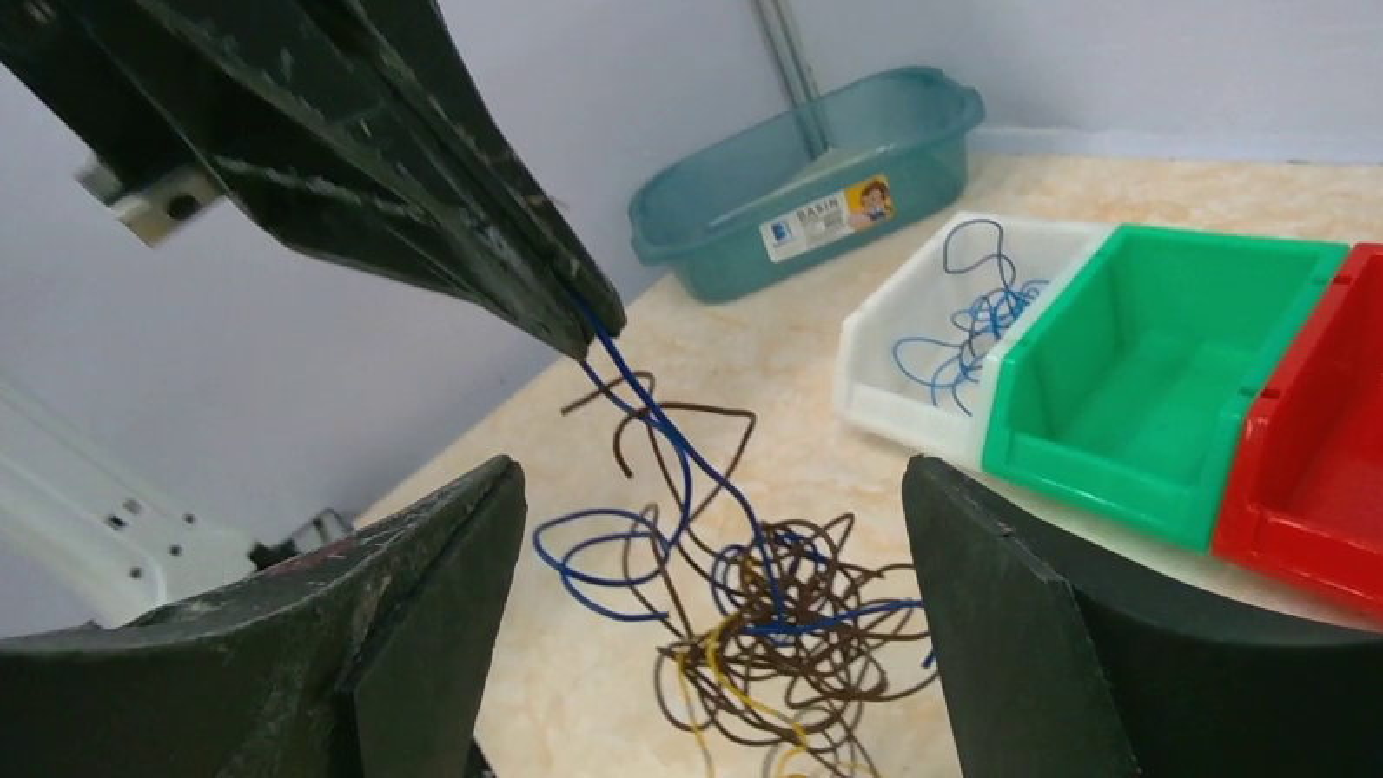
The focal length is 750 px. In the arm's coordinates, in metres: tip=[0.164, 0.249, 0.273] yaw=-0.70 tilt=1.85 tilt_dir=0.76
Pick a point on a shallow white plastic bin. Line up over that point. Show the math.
Shallow white plastic bin: pixel (939, 304)
Spot straight below the gripper: below the picture
Error right in the picture: about 0.083 m
Error up in the picture: about 0.370 m
Picture right, in the arm's axes = (cos(yaw), sin(yaw)) = (cos(-0.70), sin(-0.70)) = (0.765, -0.644)
Picture up, in the arm's axes = (-sin(yaw), cos(yaw)) = (0.644, 0.765)
Move = error right * picture right + error up * picture up = 0.083 * (0.765, -0.644) + 0.370 * (0.644, 0.765) = (0.302, 0.230) m
New position = tip + move = (0.164, 0.249) + (0.302, 0.230) = (0.466, 0.479) m
Distance to move = sqrt(0.302^2 + 0.230^2) = 0.380 m
Lined up to begin with (within 0.02 m)? 0.380 >= 0.02, so no
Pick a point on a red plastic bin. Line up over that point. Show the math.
Red plastic bin: pixel (1347, 501)
Spot straight below the gripper: below the picture
Error right in the picture: about 0.225 m
Error up in the picture: about 0.155 m
Picture right, in the arm's axes = (cos(yaw), sin(yaw)) = (cos(-0.70), sin(-0.70)) = (0.765, -0.644)
Picture up, in the arm's axes = (-sin(yaw), cos(yaw)) = (0.644, 0.765)
Move = error right * picture right + error up * picture up = 0.225 * (0.765, -0.644) + 0.155 * (0.644, 0.765) = (0.272, -0.026) m
New position = tip + move = (0.164, 0.249) + (0.272, -0.026) = (0.436, 0.223) m
Distance to move = sqrt(0.272^2 + (-0.026)^2) = 0.273 m
Lined up to begin with (within 0.02 m)? 0.273 >= 0.02, so no
